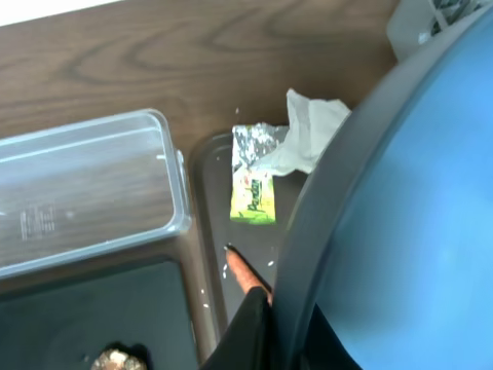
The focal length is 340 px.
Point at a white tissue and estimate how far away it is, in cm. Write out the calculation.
Pixel: (315, 114)
Edge pixels: (283, 175), (319, 100)
Span in pixels = √((319 − 283)² + (175 − 100)²) = 83 px
Actual span ≈ 10.3 cm
Distance from the camera = focal length × actual span ÷ span in pixels = 340 × 10.3 ÷ 83 = 42.2 cm
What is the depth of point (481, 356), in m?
0.156
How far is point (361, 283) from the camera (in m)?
0.130
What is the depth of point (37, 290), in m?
0.393
